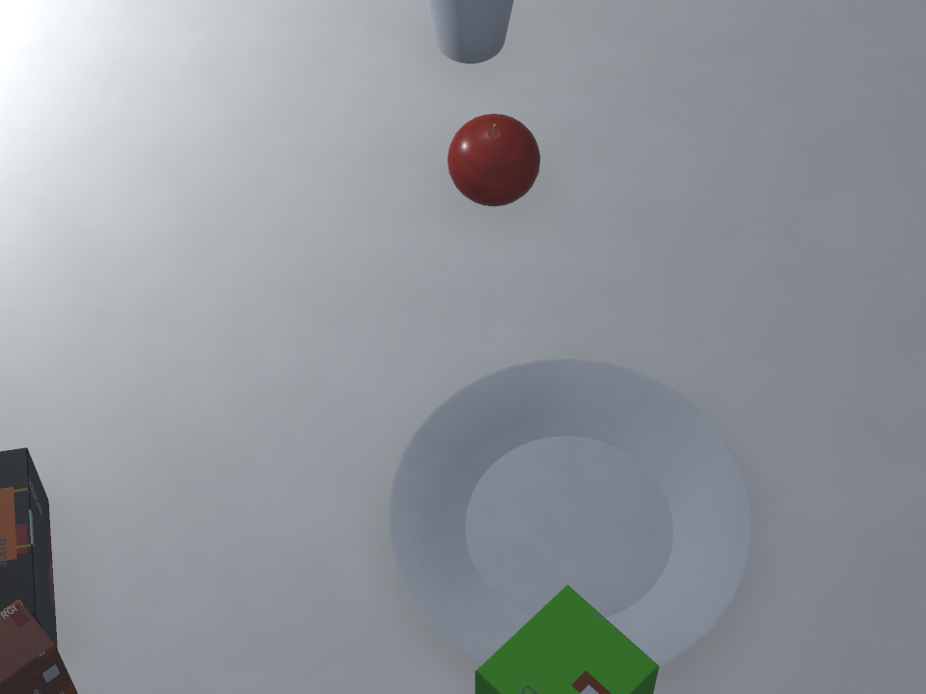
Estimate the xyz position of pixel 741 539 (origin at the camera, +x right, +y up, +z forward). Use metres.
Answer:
(0.190, -0.131, 1.307)

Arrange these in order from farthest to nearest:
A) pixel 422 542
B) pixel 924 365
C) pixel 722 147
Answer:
1. pixel 722 147
2. pixel 924 365
3. pixel 422 542

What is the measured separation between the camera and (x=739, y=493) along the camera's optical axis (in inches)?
52.16

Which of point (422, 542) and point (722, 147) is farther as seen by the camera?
point (722, 147)

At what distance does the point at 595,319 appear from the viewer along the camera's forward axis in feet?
4.68

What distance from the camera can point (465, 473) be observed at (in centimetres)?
135.0

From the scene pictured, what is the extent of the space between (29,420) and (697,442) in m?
0.48

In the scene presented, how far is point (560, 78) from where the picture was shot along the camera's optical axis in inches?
61.01

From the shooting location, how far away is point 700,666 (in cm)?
128.1

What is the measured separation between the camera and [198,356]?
1.41m

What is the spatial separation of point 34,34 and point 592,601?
67.6 cm

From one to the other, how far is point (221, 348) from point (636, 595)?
0.36m

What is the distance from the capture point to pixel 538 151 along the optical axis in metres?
1.46

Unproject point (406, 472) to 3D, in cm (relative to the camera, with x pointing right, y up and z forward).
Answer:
(-3.9, -8.8, 133.4)

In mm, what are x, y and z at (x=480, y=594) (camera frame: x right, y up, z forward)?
(12, -168, 1302)

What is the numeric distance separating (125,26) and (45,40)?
6.6cm

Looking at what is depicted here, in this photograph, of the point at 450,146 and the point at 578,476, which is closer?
the point at 578,476

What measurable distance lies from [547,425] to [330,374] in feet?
0.54

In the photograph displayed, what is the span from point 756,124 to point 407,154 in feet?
0.92

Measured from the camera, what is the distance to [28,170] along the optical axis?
4.929 ft

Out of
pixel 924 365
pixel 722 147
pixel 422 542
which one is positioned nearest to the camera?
pixel 422 542

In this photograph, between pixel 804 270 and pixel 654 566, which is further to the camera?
pixel 804 270

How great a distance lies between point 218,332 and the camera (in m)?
1.42
